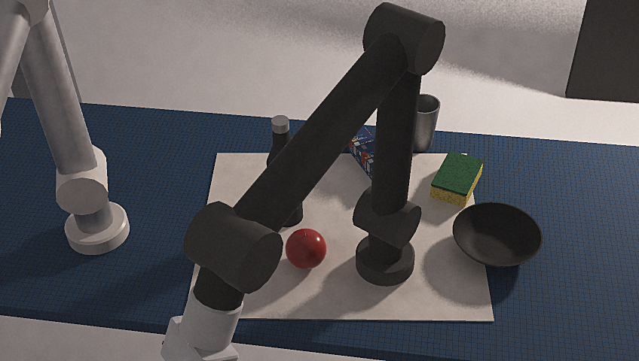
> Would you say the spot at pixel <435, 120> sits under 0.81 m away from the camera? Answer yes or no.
No
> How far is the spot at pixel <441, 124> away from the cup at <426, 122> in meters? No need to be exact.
About 1.1 m
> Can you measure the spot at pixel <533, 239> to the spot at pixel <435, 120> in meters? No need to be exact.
About 0.3 m
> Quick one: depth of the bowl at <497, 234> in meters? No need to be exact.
About 1.4 m
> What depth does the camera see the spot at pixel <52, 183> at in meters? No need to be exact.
About 1.5 m
